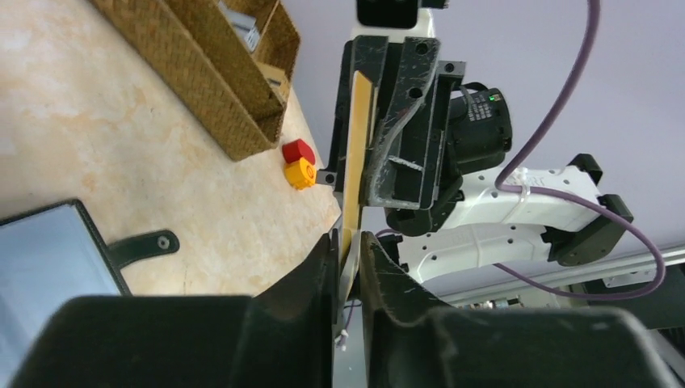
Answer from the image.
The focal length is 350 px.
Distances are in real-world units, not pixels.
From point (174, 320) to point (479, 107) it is 287 mm.
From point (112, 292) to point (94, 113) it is 149 mm.
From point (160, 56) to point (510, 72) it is 618 mm.
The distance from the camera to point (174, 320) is 32 mm.
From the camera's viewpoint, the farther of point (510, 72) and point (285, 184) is point (510, 72).
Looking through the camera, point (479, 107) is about 279 mm away.
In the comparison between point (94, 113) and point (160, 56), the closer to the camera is point (94, 113).
